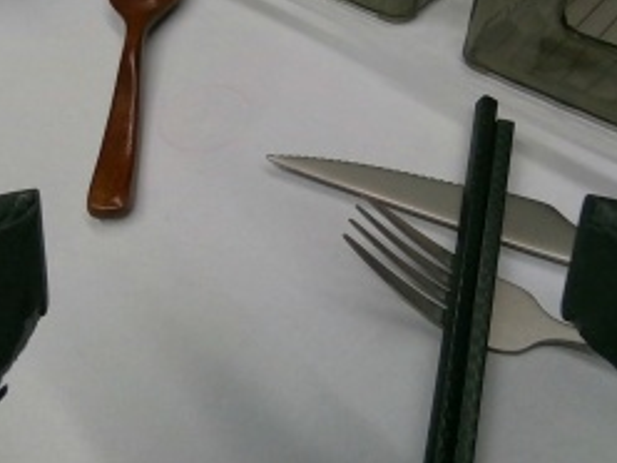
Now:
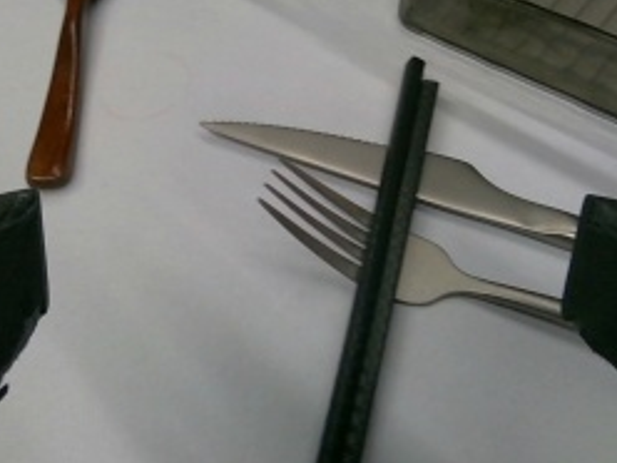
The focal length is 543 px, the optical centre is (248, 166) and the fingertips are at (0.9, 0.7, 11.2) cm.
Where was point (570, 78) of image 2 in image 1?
out of view
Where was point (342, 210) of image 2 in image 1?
[424, 250]
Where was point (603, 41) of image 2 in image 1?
out of view
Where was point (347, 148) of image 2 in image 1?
[420, 186]
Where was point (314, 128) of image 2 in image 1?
[384, 165]
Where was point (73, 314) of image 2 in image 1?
[140, 349]
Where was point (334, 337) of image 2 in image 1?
[421, 385]
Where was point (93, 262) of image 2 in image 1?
[159, 295]
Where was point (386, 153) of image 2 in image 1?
[464, 192]
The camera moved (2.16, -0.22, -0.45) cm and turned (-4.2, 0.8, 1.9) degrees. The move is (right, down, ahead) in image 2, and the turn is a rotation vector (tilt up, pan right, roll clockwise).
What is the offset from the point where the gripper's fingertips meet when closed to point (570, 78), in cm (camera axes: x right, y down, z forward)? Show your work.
In image 1: out of view, so can't triangulate
Estimated depth ≈ 18.9 cm
Right of the camera = (x - centre x) × depth / focal length = (570 - 248) × 18.9 / 543 = 11.2 cm
Down from the camera = (y - centre y) × depth / focal length = (78 - 166) × 18.9 / 543 = -3.1 cm
Offset = (right, down, depth) - fingertips = (11.2, -3.1, 18.9) - (0.9, 0.7, 11.2) = (10.3, -3.8, 7.7) cm
If I closed now, would that point be between the fingertips? no
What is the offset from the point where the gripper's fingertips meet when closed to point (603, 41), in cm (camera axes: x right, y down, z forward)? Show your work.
In image 1: out of view, so can't triangulate
Estimated depth ≈ 17.2 cm
Right of the camera ≈ 11.4 cm
Down from the camera ≈ -4.0 cm
Offset = (right, down, depth) - fingertips = (11.4, -4.0, 17.2) - (0.9, 0.7, 11.2) = (10.5, -4.7, 6.0) cm
If I closed now, would that point be between the fingertips? no
